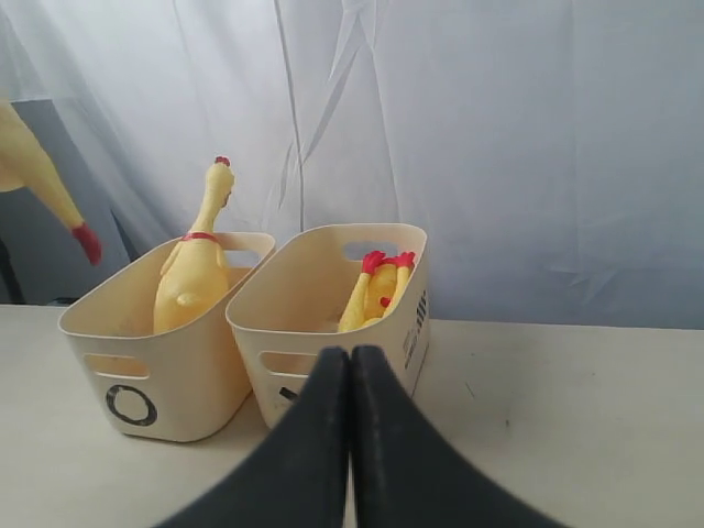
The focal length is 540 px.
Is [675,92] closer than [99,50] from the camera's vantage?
Yes

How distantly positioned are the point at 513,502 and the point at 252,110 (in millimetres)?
786

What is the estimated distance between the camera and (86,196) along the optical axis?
102.5 cm

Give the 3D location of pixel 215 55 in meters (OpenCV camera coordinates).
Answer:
(-0.192, -0.264, 0.775)

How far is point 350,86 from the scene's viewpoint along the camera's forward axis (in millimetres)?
734

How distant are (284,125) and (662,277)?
0.557 metres

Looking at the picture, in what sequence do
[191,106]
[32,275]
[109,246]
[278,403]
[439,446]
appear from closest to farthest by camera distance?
[439,446], [278,403], [191,106], [109,246], [32,275]

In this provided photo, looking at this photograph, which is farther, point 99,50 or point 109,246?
point 109,246

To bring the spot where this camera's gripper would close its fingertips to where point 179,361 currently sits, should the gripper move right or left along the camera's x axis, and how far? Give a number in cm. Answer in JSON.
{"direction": "left", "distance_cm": 16.3}

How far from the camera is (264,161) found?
0.835 metres

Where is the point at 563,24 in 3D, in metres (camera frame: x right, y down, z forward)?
(0.243, -0.246, 0.622)

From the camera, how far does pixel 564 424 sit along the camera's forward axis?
20.43 inches

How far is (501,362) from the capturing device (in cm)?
61.6

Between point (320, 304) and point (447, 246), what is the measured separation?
8.51 inches

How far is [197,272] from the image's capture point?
63.6 centimetres

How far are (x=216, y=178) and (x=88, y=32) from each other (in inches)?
13.21

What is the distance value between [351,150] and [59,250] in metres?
0.791

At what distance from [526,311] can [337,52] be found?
46.0cm

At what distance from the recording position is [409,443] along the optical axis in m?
0.078

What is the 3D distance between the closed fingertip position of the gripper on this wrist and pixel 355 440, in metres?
0.025

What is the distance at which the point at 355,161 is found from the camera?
2.572 feet

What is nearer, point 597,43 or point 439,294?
point 597,43

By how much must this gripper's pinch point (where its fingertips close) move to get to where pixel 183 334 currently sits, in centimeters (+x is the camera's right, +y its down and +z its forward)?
(-15.7, 5.6, 39.3)

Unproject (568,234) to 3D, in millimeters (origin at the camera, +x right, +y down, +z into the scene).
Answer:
(294, -9, 735)

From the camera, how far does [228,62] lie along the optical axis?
0.775m

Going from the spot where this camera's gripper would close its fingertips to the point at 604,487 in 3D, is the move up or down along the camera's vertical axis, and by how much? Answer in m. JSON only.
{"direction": "down", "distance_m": 0.171}

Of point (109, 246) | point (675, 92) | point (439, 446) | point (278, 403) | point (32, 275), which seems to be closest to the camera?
point (439, 446)
